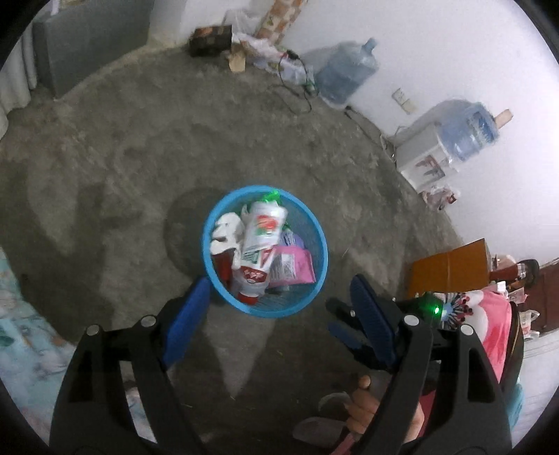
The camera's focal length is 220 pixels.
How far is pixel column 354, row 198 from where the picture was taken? Looks like 91.0 cm.
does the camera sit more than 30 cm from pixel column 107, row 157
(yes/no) Yes
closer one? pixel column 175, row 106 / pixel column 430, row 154 Looks like pixel column 175, row 106.
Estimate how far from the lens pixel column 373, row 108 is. Estimated at 121.5 cm.
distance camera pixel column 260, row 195 About 43.2 cm.
